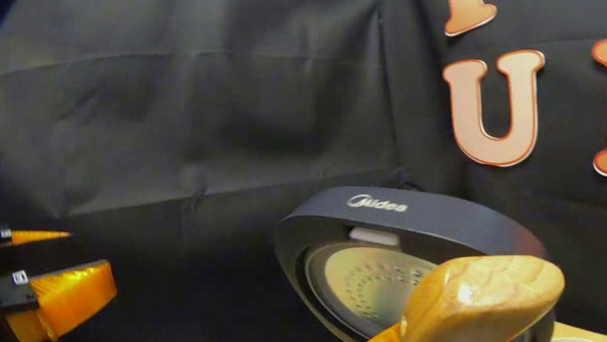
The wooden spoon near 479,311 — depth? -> The camera is 0.057 m from the wooden spoon near 479,311.
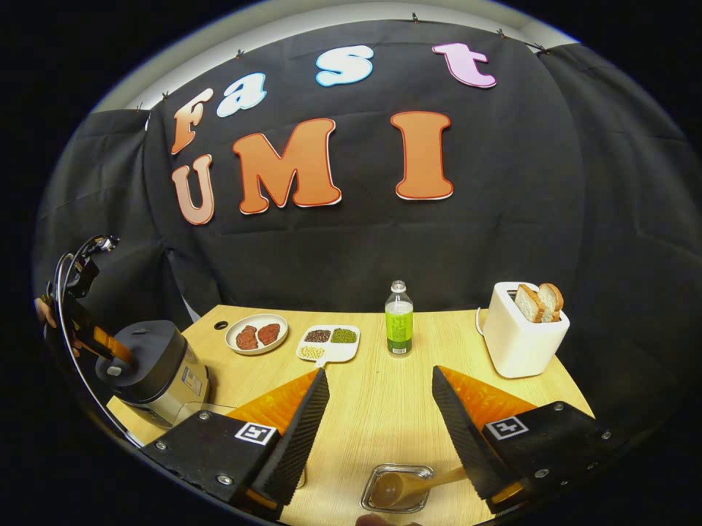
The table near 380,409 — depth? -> The camera is 0.356 m from the table near 380,409.
